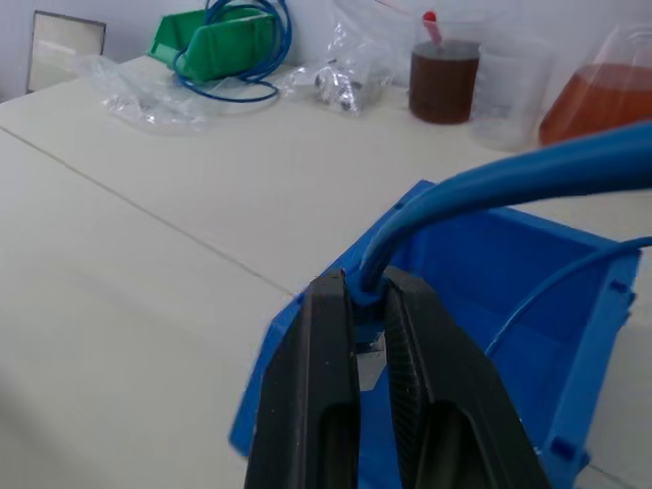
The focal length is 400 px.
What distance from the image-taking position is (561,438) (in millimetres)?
132

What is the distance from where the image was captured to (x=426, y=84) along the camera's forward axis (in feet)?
1.612

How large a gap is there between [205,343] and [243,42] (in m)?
0.510

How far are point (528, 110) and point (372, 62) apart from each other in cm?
24.1

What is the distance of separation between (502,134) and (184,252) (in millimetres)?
362

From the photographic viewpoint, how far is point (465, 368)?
0.063m

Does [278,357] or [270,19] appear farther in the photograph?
[270,19]

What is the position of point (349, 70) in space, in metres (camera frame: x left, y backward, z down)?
(-0.042, -0.561, -0.243)

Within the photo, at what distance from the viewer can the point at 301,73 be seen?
612 millimetres

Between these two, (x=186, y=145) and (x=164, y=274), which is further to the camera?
(x=186, y=145)

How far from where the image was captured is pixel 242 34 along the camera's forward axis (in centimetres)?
60.7

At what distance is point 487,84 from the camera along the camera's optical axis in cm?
42.7

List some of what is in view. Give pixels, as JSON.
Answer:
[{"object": "blue cable", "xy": [480, 183]}]

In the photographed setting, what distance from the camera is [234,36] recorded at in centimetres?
59.9

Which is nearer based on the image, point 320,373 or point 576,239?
point 320,373

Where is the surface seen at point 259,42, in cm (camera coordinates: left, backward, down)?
(9.5, -62.9, -31.7)

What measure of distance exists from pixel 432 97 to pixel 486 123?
0.082m

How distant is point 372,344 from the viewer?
0.312 feet
